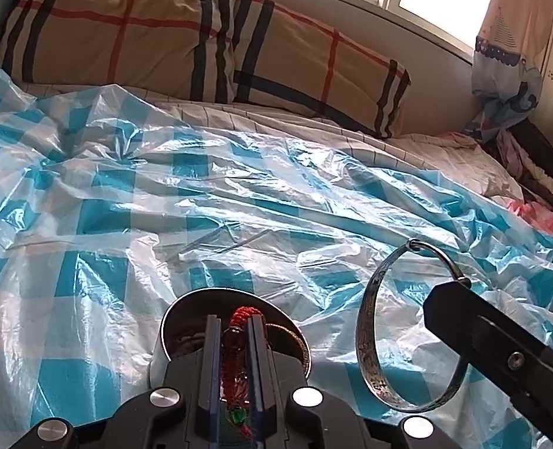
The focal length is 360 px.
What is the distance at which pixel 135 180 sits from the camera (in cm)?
45.0

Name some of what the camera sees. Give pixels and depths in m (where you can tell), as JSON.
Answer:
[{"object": "round metal tin", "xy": [179, 315], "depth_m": 0.226}, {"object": "plaid pillow", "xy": [195, 40], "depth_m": 0.792}, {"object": "silver bangle", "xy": [366, 341]}, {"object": "red cord bracelet", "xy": [241, 316]}]

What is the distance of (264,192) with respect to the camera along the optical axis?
1.757 feet

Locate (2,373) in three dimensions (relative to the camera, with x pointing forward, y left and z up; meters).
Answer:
(0.157, 0.161, -0.090)

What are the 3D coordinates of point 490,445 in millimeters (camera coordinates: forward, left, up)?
(222, -187, -178)

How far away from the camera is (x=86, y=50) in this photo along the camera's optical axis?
0.69 meters

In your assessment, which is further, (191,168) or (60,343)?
(191,168)

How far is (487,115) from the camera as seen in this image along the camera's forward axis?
1.27 meters

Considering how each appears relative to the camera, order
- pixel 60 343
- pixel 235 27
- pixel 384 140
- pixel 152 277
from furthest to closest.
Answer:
pixel 384 140 > pixel 235 27 > pixel 152 277 > pixel 60 343

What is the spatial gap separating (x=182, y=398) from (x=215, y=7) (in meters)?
0.97

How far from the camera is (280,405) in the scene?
0.08 metres

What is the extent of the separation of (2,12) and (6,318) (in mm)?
867

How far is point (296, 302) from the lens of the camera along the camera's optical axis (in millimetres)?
318

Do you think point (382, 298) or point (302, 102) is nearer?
point (382, 298)

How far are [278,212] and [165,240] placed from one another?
0.591 feet

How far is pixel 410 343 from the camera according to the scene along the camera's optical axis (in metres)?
0.28

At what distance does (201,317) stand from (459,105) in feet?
4.62

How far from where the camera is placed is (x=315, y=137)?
81.7 centimetres
